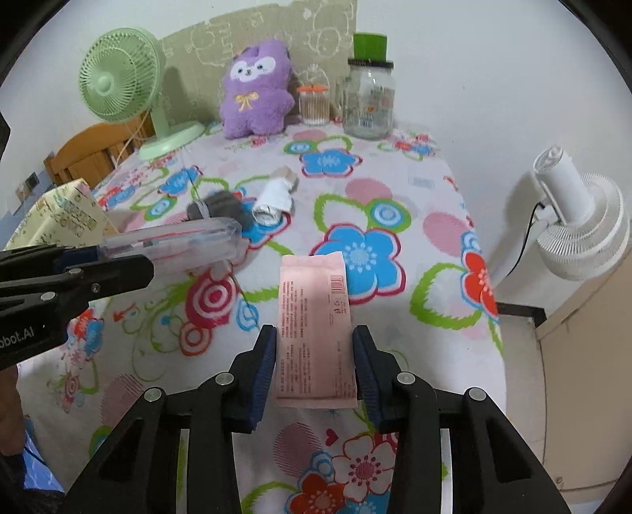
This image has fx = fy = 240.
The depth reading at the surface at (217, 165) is 320 mm.
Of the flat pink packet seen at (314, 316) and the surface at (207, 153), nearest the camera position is the flat pink packet seen at (314, 316).
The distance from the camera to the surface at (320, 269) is 143 mm.
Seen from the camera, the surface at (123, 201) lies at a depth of 293 mm.
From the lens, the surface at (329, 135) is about 366 mm away.
